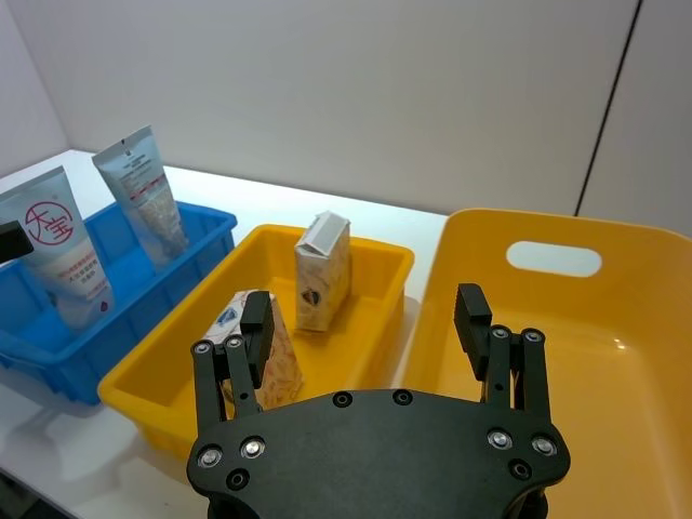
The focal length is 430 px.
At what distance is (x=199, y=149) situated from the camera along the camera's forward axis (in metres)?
0.74

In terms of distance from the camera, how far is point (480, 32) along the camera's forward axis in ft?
1.50

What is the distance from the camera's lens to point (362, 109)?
0.58 meters

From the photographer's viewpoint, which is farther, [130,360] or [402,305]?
[402,305]

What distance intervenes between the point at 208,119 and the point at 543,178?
0.52 meters

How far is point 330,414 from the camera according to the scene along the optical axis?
0.12 metres

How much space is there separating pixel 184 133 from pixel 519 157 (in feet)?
1.80

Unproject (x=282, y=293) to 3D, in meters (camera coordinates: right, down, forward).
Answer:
(-0.075, 0.041, 0.490)

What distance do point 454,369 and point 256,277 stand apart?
23.3cm

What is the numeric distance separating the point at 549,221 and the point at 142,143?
0.41 metres

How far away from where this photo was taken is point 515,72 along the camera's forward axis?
1.536 ft

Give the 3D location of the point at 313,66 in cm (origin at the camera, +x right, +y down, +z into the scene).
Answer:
(-4.6, -25.8, 56.9)

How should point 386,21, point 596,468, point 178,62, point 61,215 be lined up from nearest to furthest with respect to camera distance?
point 596,468, point 61,215, point 386,21, point 178,62

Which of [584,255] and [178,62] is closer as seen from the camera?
[584,255]

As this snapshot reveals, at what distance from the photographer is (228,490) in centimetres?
10.1

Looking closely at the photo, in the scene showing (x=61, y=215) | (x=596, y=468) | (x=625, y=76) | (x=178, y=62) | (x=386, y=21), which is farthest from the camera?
(x=178, y=62)

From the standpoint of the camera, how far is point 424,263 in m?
0.53

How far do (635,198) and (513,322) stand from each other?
0.759ft

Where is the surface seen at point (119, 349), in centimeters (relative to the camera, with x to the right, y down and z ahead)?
(-21.0, 8.4, 38.9)

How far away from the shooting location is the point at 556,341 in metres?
0.42

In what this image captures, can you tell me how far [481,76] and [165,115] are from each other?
1.729ft

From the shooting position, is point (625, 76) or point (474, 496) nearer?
point (474, 496)

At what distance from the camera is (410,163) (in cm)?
59.6
